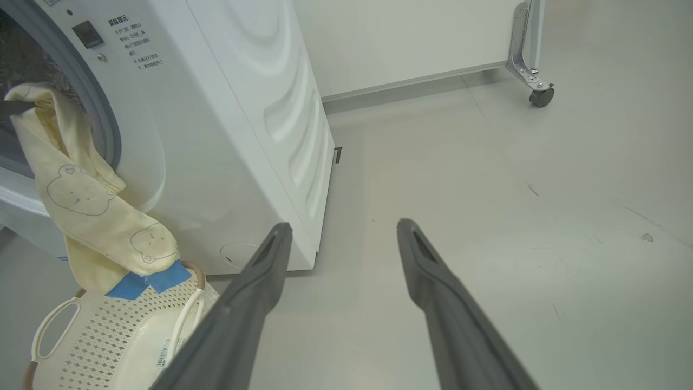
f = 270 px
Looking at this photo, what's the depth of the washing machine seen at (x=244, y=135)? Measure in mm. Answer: The washing machine seen at (x=244, y=135) sits about 331 mm away.
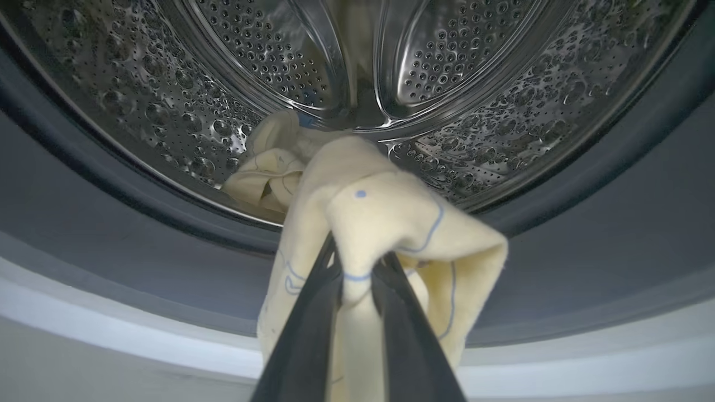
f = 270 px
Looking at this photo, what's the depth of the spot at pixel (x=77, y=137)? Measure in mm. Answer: The spot at pixel (x=77, y=137) sits about 150 mm away.
